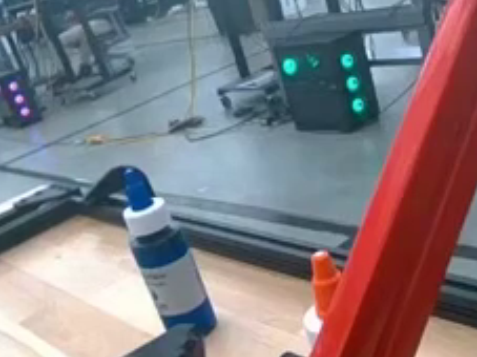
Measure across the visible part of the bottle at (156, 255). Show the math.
Physical size ≈ 3.3 cm
Edges: (137, 264), (185, 243)
Size in the image = √((185 - 137)² + (264 - 243)²) = 52 px
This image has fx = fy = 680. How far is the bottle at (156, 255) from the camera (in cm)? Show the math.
Distance = focal length × physical size / size in the image = 680 × 3.3 / 52 = 43.2 cm
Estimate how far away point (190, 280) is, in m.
0.445
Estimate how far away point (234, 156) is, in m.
3.578
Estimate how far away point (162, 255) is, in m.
0.430
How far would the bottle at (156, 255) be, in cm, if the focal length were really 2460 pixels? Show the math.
Distance = focal length × physical size / size in the image = 2460 × 3.3 / 52 = 156.1 cm
